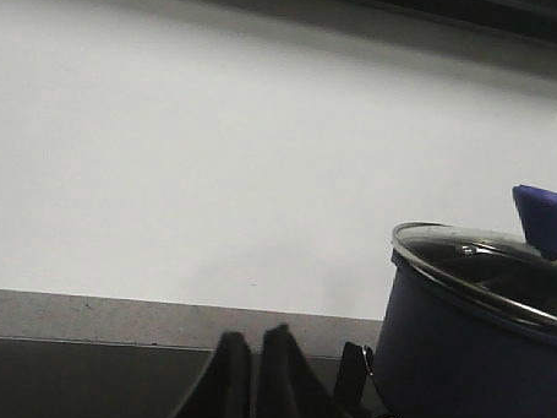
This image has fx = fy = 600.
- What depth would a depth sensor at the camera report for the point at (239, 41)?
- 52.7 centimetres
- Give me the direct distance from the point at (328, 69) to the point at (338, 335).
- 25.4 centimetres
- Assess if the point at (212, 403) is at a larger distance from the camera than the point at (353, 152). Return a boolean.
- false
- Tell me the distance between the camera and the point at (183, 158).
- 54.3 centimetres
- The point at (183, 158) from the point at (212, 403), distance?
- 47.1 centimetres
